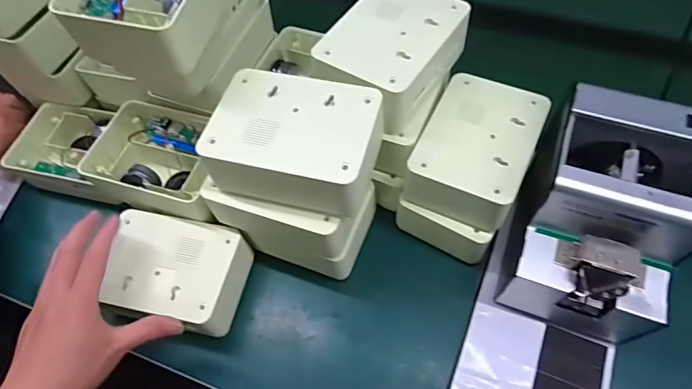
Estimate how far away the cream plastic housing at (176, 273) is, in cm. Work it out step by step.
Opposite edges: (109, 257), (244, 287)
Actual size ≈ 14.5 cm
Size in the image = √((244 − 109)² + (287 − 257)²) = 138 px
Focal length ≈ 420 px
Depth = focal length × actual size ÷ size in the image = 420 × 14.5 ÷ 138 = 44.1 cm
